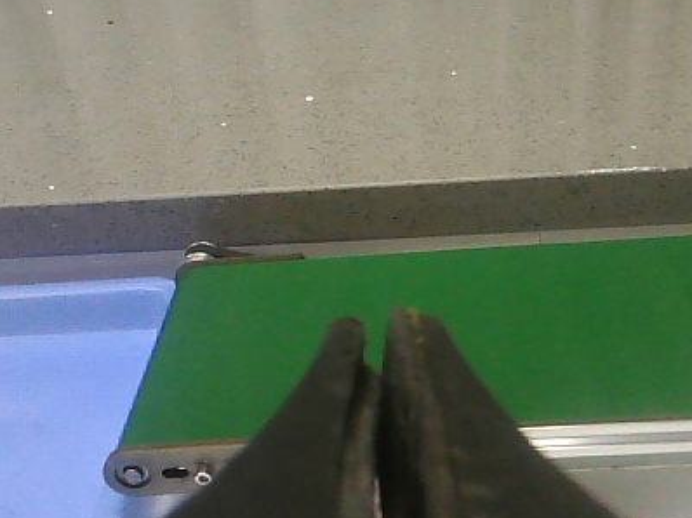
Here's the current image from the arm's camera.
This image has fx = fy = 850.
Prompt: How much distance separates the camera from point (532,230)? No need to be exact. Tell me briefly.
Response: Its depth is about 563mm.

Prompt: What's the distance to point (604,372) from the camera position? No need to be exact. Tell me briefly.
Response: 420mm, roughly.

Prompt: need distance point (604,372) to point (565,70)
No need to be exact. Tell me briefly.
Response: I get 346mm.

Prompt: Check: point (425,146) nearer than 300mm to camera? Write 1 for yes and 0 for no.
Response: 0

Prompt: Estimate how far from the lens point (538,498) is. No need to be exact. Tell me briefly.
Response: Depth: 72mm.

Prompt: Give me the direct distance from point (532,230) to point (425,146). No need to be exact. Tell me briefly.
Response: They're about 95mm apart.

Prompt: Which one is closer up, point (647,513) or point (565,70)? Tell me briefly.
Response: Point (647,513), it seems.

